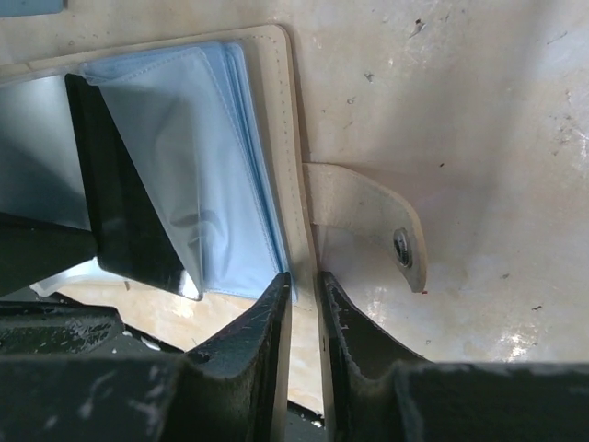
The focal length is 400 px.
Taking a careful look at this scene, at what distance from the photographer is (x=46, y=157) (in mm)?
173

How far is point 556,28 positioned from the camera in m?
0.086

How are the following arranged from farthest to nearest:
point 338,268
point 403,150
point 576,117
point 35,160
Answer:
point 35,160 → point 338,268 → point 403,150 → point 576,117

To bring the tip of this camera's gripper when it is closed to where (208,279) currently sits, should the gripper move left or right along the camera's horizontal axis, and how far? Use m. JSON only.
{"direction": "left", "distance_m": 0.041}

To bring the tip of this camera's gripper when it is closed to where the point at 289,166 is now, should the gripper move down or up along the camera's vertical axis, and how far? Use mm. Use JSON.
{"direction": "up", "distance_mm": 39}

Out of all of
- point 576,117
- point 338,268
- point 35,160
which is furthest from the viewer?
point 35,160

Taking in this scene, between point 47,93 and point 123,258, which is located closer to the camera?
point 47,93

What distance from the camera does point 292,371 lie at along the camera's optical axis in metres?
0.185

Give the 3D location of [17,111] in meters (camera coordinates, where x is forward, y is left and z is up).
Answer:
(0.170, 0.115, 0.045)

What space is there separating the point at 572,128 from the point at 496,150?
0.70 inches

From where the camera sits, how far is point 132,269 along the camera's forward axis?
0.179m

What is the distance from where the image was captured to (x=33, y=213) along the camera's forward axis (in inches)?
7.42

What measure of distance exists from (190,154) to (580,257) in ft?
0.411

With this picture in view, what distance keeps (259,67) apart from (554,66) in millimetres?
79

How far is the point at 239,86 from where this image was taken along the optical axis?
12.2 cm

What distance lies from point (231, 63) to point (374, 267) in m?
0.081

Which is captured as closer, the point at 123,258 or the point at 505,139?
the point at 505,139

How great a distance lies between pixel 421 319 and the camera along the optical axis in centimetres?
13.9

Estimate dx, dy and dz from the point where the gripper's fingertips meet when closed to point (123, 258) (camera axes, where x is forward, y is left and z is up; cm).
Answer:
(2.9, 7.9, 0.5)

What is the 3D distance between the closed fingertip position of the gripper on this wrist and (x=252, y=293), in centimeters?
2.8

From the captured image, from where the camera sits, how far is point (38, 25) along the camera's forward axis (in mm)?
159

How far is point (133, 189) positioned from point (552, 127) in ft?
0.467

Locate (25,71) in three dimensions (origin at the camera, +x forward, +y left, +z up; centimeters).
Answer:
(16.7, 11.0, 6.1)

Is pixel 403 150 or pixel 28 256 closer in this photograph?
pixel 403 150

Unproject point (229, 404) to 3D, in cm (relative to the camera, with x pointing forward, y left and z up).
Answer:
(4.7, 0.8, -2.1)

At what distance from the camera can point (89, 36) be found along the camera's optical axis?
150 millimetres

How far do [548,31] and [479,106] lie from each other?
21 mm
